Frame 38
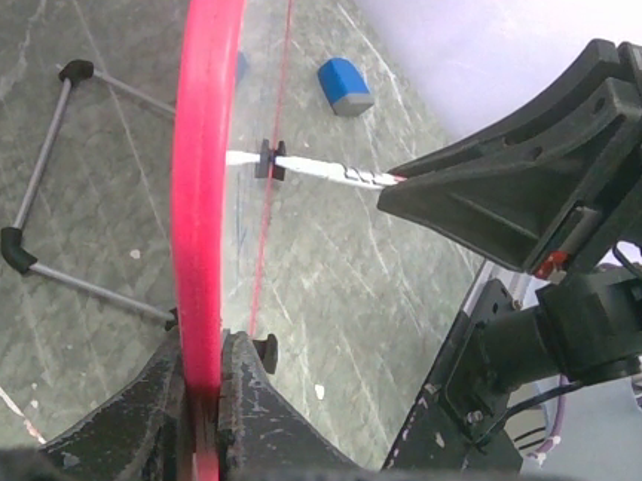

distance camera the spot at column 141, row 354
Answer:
34.8 cm.
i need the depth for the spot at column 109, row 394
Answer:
32.4 cm.
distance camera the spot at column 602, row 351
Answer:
50.4 cm.
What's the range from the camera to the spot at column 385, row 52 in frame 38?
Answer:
74.4 cm.
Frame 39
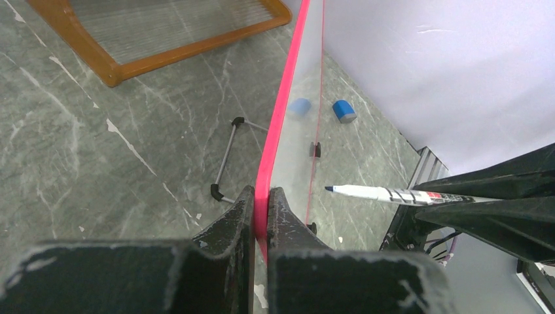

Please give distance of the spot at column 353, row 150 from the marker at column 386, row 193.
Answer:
45.2 cm.
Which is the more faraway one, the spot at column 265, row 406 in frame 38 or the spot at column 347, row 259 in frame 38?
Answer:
The spot at column 347, row 259 in frame 38.
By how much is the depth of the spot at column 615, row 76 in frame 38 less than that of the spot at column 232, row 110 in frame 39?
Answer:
19.7 cm.
